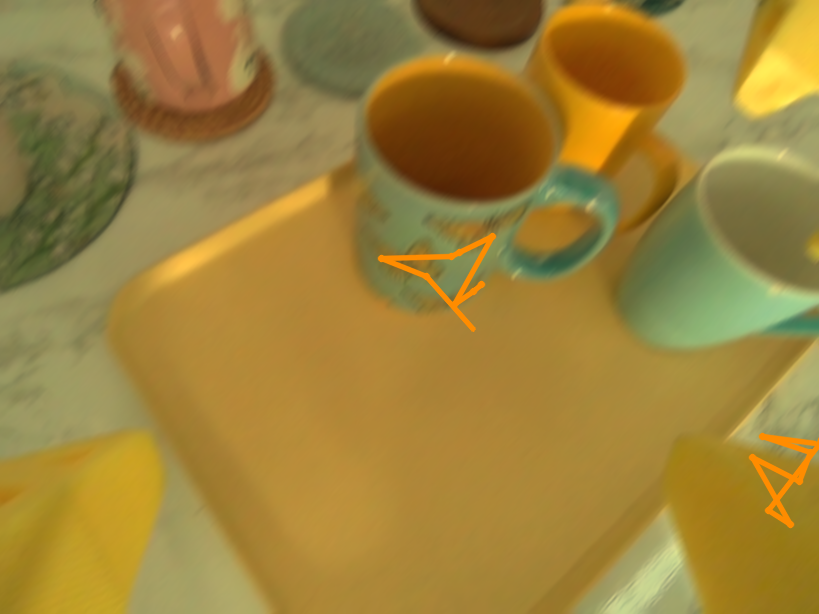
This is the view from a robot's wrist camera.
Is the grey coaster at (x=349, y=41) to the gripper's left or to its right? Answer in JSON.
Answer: {"value": "left"}
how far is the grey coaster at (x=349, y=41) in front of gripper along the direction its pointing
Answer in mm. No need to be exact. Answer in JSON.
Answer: {"value_mm": 358}
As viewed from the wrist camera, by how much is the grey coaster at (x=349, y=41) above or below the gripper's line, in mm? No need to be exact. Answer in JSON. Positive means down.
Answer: {"down_mm": -60}
